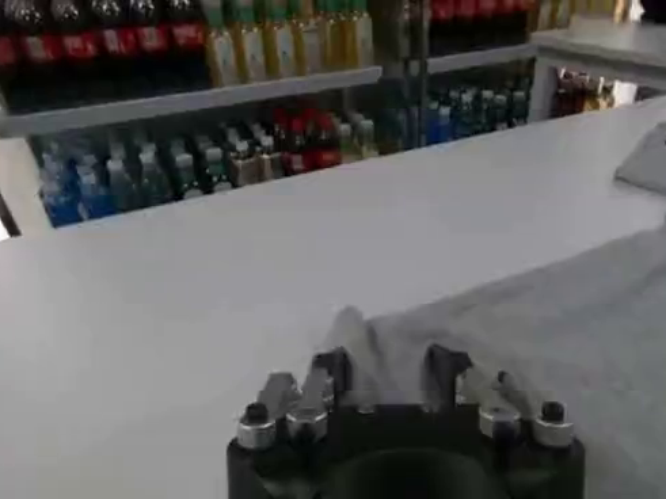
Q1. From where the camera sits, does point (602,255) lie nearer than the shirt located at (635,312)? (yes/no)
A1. No

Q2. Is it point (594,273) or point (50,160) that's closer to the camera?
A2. Point (594,273)

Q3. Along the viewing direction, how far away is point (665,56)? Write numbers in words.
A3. Eighty-six centimetres

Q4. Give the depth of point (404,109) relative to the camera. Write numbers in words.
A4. One hundred seventeen centimetres

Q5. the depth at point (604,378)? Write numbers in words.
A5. Twenty-one centimetres

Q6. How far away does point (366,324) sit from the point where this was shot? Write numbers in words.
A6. Twenty-four centimetres

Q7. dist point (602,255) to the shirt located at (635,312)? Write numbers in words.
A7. Six centimetres

